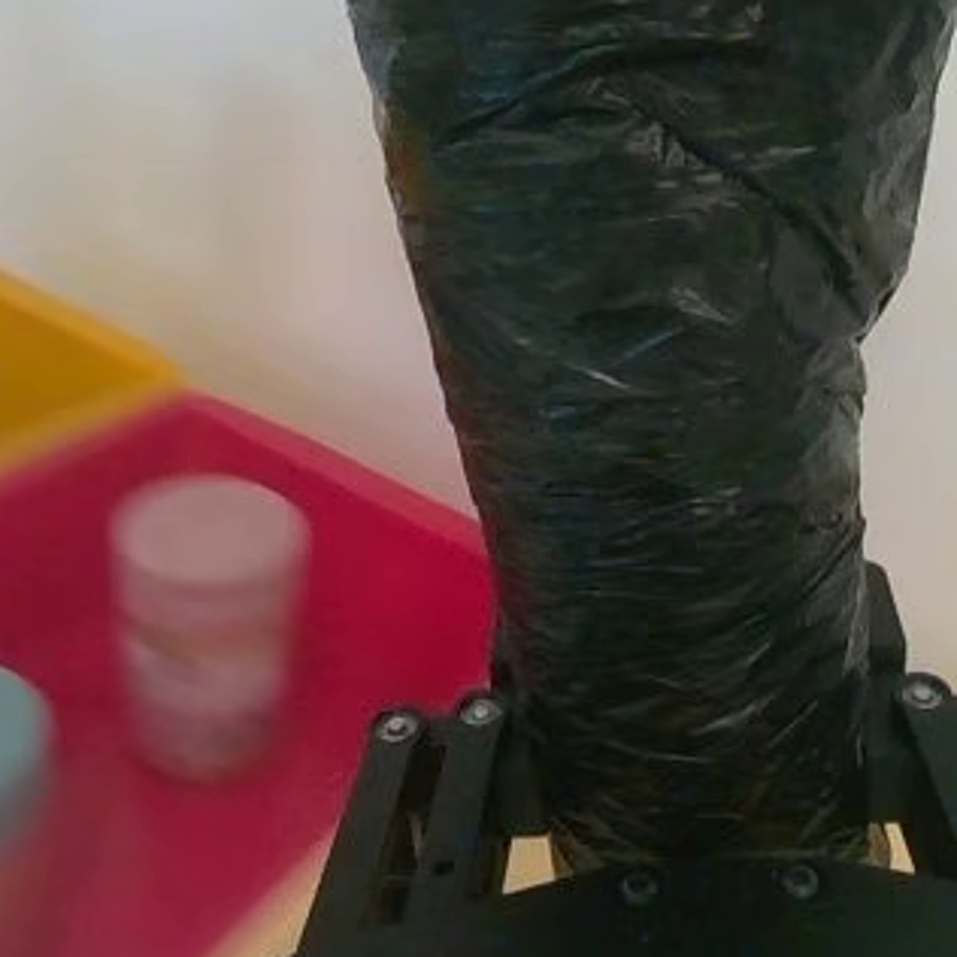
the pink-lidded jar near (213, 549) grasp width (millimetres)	46
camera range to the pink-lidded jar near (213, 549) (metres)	0.332
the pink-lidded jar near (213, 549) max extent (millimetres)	92
